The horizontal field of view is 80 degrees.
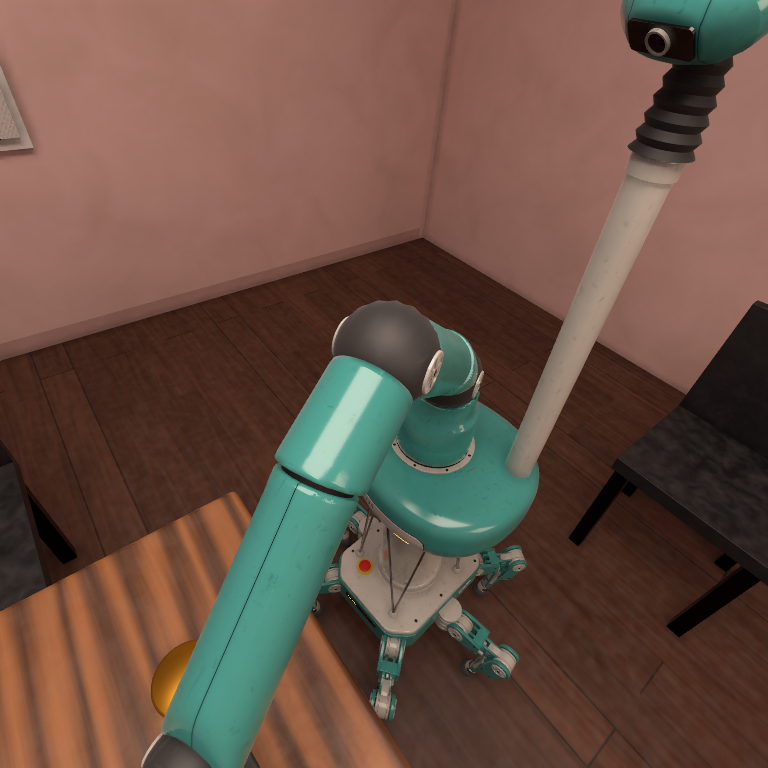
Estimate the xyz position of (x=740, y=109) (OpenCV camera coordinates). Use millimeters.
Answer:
(1412, -1087, 1815)

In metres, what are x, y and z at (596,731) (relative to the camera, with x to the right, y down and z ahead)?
(0.600, 0.981, 1.294)

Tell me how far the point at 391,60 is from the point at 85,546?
2.76m

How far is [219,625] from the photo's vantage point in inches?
14.40

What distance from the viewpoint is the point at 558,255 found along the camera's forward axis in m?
2.68

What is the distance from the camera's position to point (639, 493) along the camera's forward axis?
6.277 feet

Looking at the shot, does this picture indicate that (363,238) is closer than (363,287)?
No

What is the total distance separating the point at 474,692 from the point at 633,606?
0.64 m

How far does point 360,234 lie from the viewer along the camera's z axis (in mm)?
3134

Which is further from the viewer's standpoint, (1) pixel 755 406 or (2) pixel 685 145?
(1) pixel 755 406

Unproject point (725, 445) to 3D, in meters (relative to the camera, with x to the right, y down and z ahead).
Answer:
(1.103, 0.199, 1.480)

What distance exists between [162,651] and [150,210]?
2.14 metres

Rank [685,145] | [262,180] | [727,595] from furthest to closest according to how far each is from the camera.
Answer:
[262,180]
[727,595]
[685,145]

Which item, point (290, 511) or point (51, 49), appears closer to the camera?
point (290, 511)

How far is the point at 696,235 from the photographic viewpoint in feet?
6.88

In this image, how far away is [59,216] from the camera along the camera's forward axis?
2.01 m

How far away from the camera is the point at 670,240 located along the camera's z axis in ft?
7.18

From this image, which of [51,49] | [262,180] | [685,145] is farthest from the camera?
[262,180]

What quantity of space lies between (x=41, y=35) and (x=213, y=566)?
2.04m

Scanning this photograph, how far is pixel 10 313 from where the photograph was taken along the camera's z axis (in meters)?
2.10

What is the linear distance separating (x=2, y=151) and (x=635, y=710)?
2.92 metres

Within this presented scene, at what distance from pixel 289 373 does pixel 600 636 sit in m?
1.67

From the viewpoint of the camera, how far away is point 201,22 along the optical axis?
1926mm
